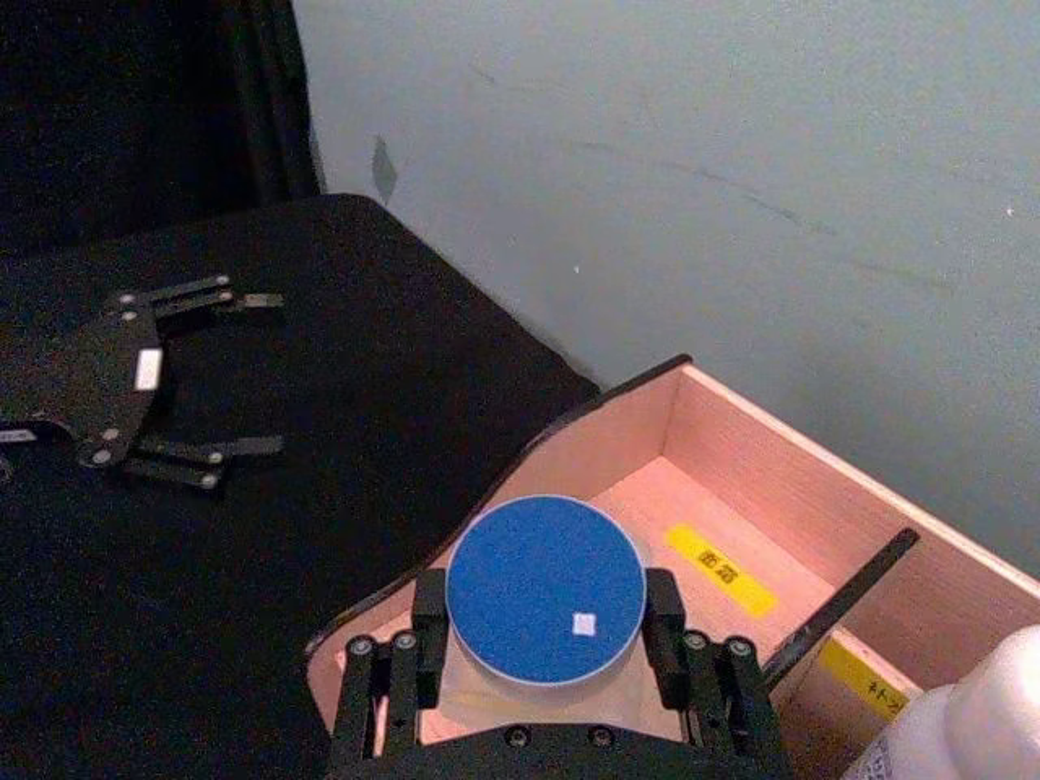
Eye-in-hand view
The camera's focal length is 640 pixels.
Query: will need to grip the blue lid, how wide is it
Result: about 4 cm
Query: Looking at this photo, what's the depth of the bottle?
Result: about 12 cm
